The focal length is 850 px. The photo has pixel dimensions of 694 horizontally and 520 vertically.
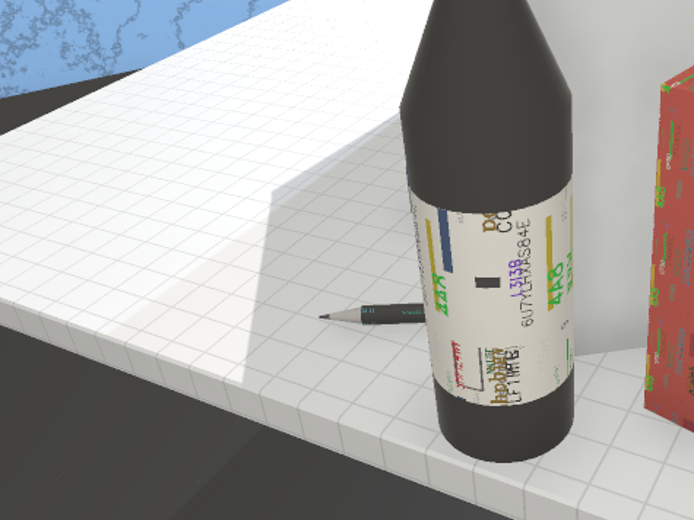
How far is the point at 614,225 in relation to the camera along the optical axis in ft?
1.48

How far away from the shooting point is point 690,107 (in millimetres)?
348

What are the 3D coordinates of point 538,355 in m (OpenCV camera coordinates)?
(0.092, 0.046, 0.403)

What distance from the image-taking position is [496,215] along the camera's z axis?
35.9cm

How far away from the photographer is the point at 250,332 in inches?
22.55

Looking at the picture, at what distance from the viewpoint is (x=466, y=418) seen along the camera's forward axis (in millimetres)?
431

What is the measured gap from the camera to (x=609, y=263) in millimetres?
465

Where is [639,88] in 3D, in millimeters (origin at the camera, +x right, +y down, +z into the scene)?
(144, -85, 410)

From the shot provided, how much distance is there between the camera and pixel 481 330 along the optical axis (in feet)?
1.29

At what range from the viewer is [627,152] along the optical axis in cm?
42.9

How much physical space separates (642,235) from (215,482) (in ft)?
4.54

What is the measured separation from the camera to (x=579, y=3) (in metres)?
0.39

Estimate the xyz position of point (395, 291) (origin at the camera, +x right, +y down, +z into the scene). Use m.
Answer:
(0.033, 0.022, 0.587)
